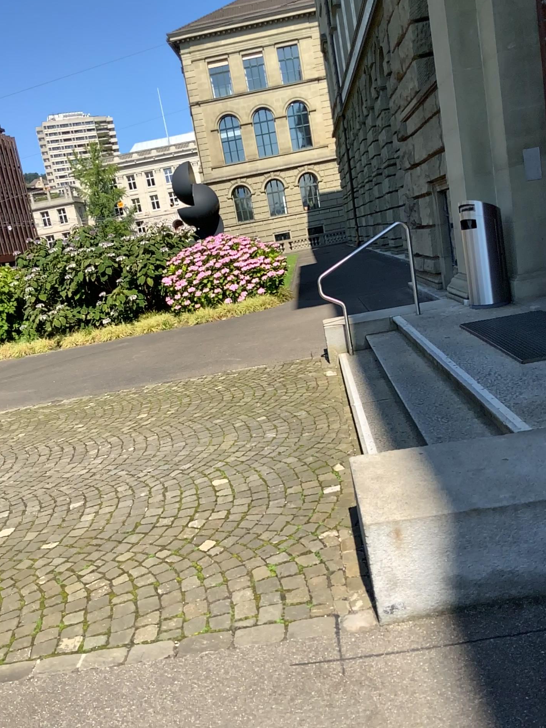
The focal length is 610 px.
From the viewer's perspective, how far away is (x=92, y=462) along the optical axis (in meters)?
4.72

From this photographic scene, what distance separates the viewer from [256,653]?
2.25 metres

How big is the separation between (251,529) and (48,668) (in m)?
1.16

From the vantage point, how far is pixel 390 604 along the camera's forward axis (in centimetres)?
228

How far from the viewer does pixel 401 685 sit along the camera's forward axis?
196 centimetres

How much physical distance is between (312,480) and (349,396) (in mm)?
1398

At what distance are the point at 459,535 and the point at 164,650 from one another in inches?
47.4

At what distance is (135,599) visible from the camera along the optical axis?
109 inches

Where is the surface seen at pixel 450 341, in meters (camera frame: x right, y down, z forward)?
(1.39, -0.17, 4.79)

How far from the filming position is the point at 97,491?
4113mm

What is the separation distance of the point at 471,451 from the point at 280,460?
175 cm

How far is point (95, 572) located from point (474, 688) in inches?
73.9

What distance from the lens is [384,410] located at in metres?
4.29

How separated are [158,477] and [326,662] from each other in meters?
2.35

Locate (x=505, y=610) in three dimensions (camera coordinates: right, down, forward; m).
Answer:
(0.84, 0.89, 2.22)

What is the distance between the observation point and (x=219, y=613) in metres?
2.54

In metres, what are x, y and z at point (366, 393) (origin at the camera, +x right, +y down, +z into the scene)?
(0.74, 0.23, 4.84)

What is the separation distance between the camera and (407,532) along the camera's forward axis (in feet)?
7.34
